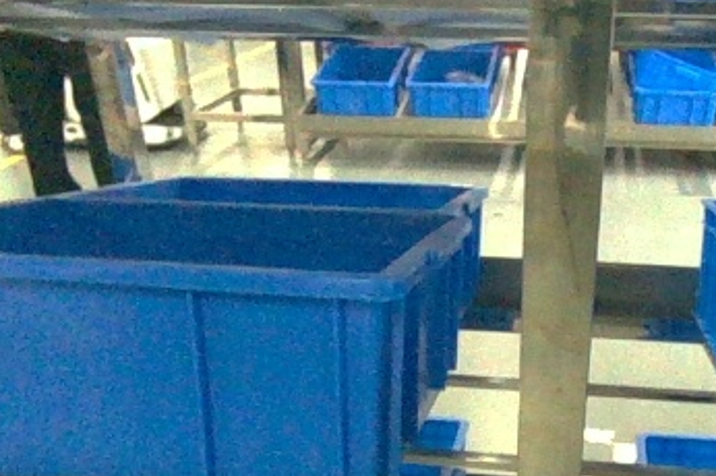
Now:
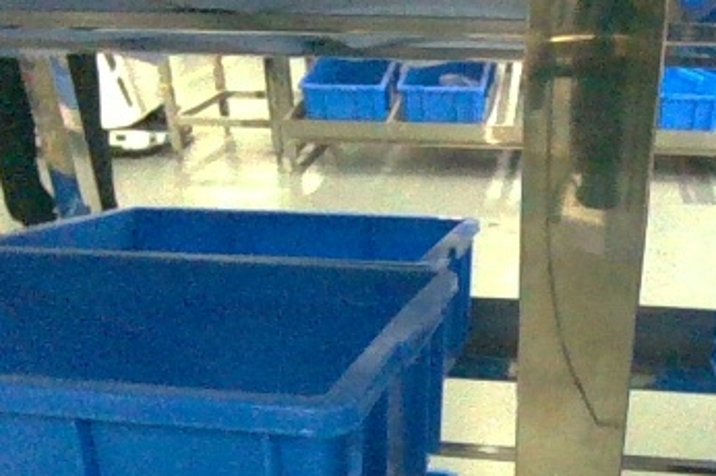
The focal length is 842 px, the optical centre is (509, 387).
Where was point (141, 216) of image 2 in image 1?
[187, 183]
